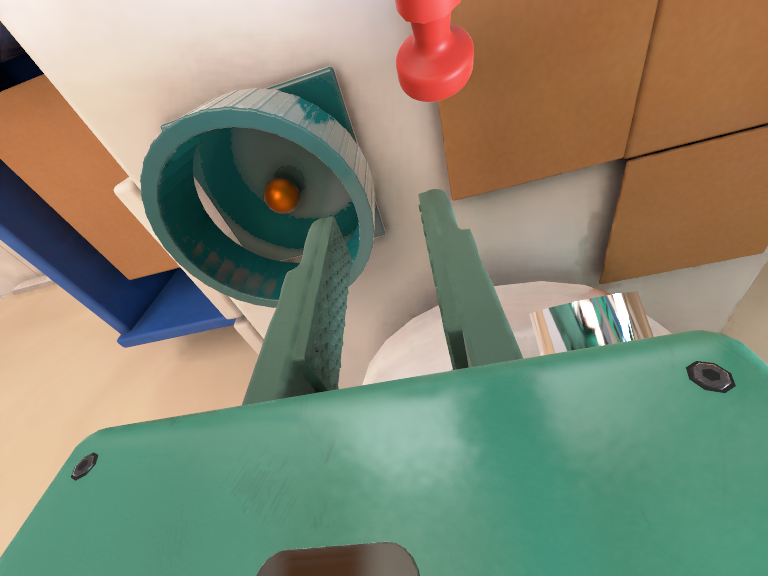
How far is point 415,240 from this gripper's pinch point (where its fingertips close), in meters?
0.192

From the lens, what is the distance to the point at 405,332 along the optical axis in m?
0.300

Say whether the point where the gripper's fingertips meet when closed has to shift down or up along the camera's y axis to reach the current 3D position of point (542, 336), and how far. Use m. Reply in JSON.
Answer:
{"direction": "down", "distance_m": 0.050}

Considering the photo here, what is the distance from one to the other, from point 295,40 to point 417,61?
0.153 metres

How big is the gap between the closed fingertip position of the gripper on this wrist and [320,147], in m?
0.080

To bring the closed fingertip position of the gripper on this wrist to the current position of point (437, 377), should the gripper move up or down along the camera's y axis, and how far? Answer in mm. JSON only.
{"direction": "down", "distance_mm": 47}

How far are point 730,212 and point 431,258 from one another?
0.367 m

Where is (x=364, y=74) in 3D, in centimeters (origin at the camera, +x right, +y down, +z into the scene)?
(-1.4, -15.7, 23.4)

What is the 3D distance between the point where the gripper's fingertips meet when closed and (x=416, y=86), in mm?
50

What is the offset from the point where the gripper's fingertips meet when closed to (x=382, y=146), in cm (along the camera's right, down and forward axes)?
(0.0, -8.6, 12.6)

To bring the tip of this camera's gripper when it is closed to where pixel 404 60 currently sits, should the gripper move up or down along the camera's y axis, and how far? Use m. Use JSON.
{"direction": "up", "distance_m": 0.054}

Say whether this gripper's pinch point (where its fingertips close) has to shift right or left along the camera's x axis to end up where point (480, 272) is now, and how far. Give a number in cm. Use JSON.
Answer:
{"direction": "right", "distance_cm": 2.5}

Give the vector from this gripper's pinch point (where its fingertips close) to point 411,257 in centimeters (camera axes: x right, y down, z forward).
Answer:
(3.1, 0.0, 20.3)

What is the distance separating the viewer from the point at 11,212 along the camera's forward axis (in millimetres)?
548

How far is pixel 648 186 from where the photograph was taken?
0.273 metres

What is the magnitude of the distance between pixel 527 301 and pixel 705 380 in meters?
0.227

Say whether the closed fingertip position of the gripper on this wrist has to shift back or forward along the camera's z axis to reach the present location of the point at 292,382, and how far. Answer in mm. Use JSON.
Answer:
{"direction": "back", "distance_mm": 67}

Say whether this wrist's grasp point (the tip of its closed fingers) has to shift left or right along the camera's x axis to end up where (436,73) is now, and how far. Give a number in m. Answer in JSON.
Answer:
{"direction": "right", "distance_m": 0.020}

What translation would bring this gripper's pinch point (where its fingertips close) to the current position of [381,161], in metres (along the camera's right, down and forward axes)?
(-0.001, -0.076, 0.134)

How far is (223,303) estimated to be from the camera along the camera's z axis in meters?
0.457
